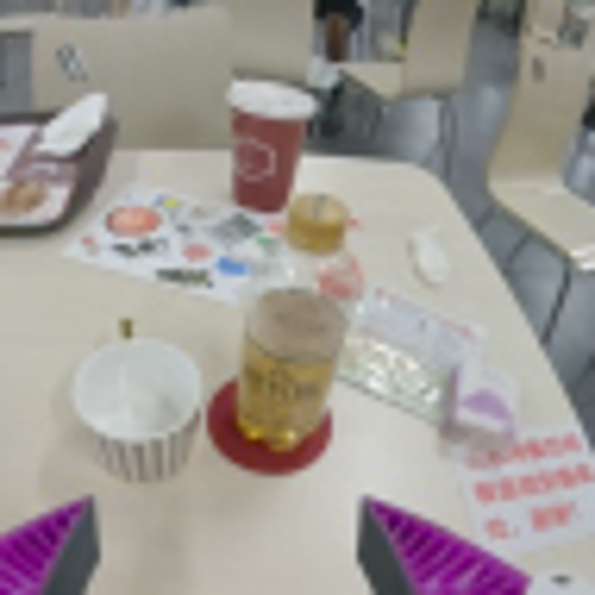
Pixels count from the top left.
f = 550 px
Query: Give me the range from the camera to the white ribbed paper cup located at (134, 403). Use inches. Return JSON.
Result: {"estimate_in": 14.1}
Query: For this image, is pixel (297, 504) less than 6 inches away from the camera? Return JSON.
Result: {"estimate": false}
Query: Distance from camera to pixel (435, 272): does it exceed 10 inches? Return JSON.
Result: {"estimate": true}
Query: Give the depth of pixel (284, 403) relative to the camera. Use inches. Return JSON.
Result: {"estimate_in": 12.7}
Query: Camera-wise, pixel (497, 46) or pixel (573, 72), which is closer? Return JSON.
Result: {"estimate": "pixel (573, 72)"}
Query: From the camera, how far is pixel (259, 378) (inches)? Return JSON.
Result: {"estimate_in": 12.5}
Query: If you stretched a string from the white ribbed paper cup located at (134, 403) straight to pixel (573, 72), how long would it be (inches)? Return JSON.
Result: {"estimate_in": 58.3}
